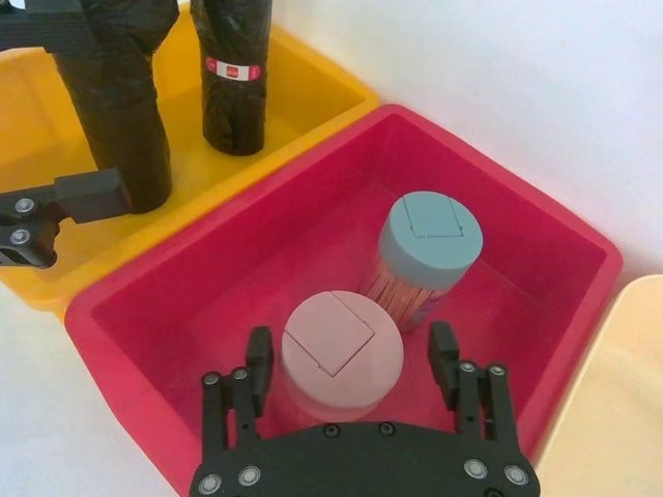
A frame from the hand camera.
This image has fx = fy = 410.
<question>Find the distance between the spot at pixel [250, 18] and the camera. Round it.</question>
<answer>0.23 m</answer>
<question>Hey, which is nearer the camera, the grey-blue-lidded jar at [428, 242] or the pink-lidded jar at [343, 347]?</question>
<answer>the pink-lidded jar</answer>
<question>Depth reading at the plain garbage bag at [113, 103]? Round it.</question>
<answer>0.20 m</answer>
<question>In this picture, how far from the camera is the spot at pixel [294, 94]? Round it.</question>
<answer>0.32 m</answer>
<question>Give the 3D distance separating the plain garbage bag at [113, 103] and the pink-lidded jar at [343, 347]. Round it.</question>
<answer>0.17 m</answer>
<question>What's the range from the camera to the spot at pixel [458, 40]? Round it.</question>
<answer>0.25 m</answer>
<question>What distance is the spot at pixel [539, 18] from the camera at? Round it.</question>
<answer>0.22 m</answer>
